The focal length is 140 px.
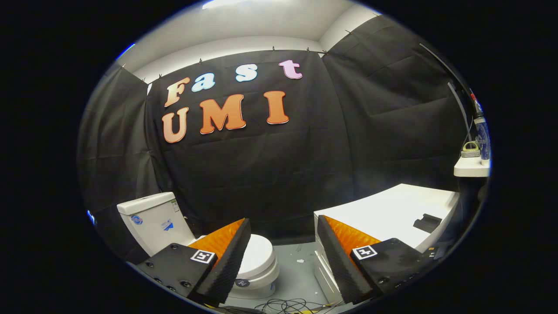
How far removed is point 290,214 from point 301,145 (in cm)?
75.7

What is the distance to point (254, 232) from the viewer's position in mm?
1278

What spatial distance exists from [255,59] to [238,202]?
1666 mm

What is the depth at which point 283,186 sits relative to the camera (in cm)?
123.4

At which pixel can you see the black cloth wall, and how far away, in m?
(270, 174), 1.211 m

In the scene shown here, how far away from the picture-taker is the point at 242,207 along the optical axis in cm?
122.2

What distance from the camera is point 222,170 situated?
1.164 meters

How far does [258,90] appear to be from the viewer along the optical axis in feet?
3.669

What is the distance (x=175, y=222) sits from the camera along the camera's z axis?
0.532 metres

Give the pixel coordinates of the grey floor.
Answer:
(296, 270)

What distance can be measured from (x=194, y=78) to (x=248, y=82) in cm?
65.3

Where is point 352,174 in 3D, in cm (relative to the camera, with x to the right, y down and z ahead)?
(68.8, 16.3, 125.7)

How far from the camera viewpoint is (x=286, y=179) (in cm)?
123.0

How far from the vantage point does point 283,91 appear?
3.748 feet

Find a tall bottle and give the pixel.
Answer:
[483,135]

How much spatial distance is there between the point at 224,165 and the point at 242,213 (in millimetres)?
556

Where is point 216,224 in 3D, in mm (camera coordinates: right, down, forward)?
(-715, 796, 1218)
